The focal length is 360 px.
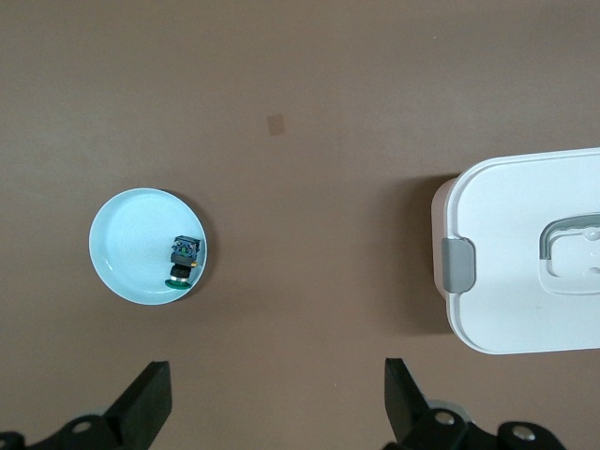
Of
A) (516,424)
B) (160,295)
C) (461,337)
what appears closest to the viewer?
(516,424)

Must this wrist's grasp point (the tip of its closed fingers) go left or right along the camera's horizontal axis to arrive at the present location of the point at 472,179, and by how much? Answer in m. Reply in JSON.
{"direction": "right", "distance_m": 0.201}

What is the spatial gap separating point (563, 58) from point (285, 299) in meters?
0.556

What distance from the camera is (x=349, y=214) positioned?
0.569 metres

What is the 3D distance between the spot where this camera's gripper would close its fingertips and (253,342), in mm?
460

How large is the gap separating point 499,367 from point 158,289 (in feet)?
1.887

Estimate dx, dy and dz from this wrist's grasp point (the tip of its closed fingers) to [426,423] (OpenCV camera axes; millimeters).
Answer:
(45, -7, -62)

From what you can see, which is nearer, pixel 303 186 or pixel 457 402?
pixel 303 186

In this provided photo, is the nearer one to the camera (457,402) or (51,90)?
(51,90)

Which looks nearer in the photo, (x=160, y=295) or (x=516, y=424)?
(x=516, y=424)

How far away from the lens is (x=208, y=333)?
0.600 metres

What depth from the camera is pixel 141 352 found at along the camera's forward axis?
1.993 feet

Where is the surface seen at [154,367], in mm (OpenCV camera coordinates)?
(-59, 55, 143)

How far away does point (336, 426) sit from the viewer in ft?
2.030

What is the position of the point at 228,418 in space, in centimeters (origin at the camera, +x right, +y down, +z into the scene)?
(-12.8, 32.6, 62.1)

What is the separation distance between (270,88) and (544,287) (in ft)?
1.483

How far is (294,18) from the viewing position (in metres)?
0.532

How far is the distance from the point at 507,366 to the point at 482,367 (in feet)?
0.137

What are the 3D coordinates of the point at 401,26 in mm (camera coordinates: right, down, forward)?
(145, -298, 531)

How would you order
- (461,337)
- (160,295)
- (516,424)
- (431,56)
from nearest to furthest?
(516,424) → (461,337) → (431,56) → (160,295)

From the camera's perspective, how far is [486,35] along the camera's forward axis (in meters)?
0.530

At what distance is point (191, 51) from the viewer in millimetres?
541

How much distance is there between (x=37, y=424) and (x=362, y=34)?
84.0cm

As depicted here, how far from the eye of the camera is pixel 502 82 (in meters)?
0.538

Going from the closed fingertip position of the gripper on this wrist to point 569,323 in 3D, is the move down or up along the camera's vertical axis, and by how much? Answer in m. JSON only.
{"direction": "down", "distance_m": 0.050}

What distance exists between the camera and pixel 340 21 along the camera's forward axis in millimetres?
532

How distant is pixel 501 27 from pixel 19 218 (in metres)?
0.801
